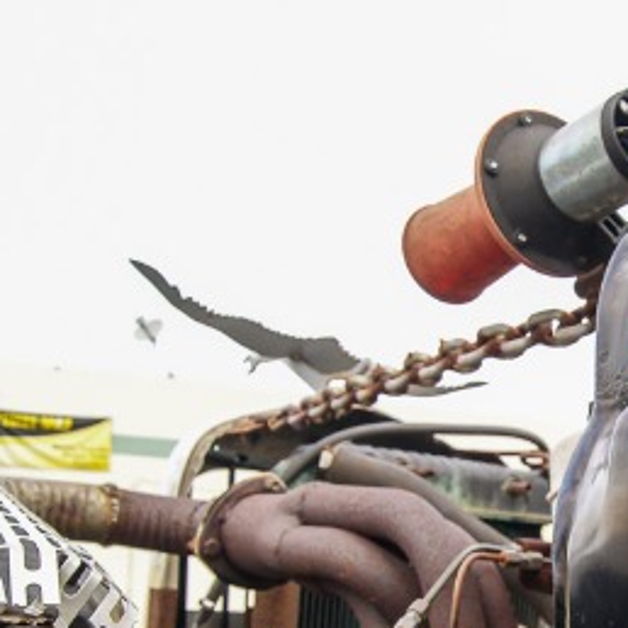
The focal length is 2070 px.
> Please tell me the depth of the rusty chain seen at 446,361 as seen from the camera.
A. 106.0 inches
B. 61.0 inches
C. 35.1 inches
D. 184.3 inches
B. 61.0 inches
